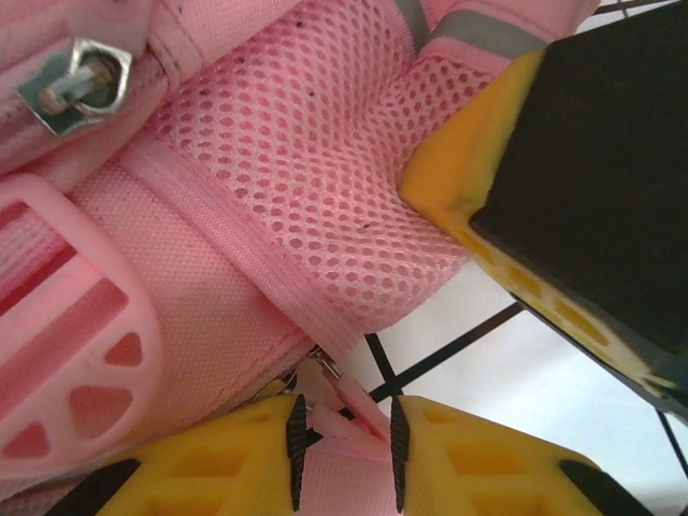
How long would a straight line from the spot at pixel (671, 62) to the spot at pixel (431, 114) be in millimeters? Use a full sentence.
The 3D distance between the spot at pixel (671, 62) and the spot at pixel (431, 114) comes to 51 mm.
Is the spot at pixel (401, 498) or is the spot at pixel (557, 257) the farther one from the camera? Use a full sentence.
Between the spot at pixel (557, 257) and the spot at pixel (401, 498), the one that lies farther from the camera is the spot at pixel (401, 498).
Is the separation between the spot at pixel (545, 137) and the camera under 30 mm? Yes or no?
No.
